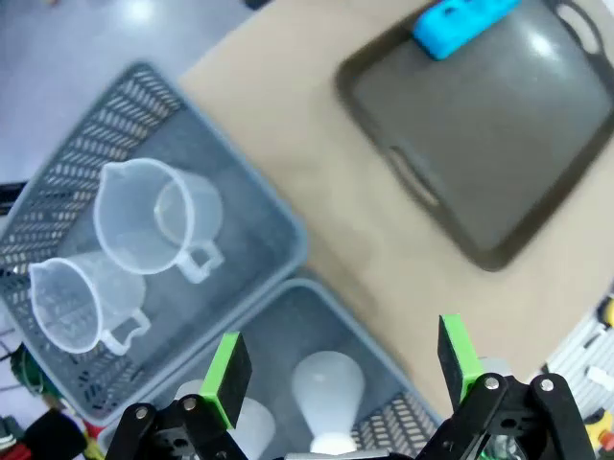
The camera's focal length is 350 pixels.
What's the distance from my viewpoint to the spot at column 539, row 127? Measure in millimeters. 362 millimeters
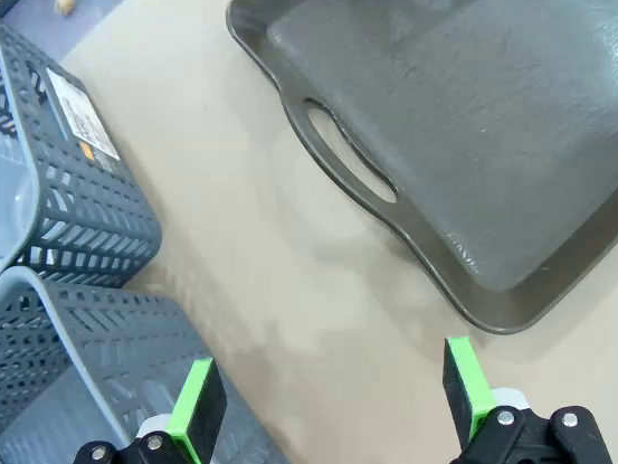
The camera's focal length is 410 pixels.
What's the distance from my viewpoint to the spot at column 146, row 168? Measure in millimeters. 285 millimeters
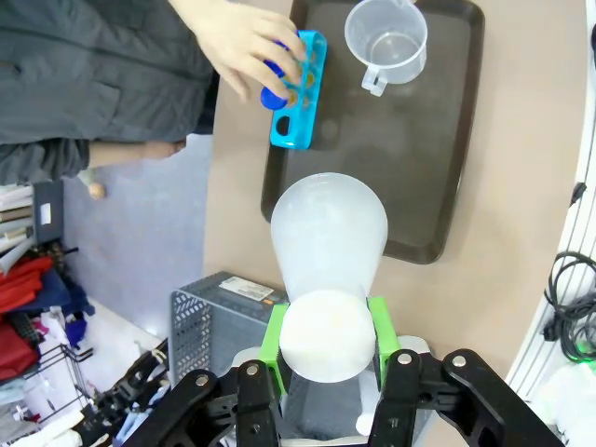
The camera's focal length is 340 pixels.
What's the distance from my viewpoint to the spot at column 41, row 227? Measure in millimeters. 2102 millimeters
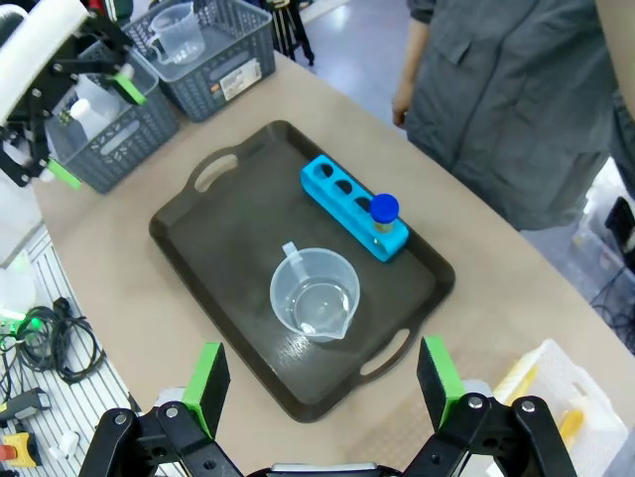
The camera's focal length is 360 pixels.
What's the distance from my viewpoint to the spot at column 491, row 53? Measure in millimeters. 401 millimeters
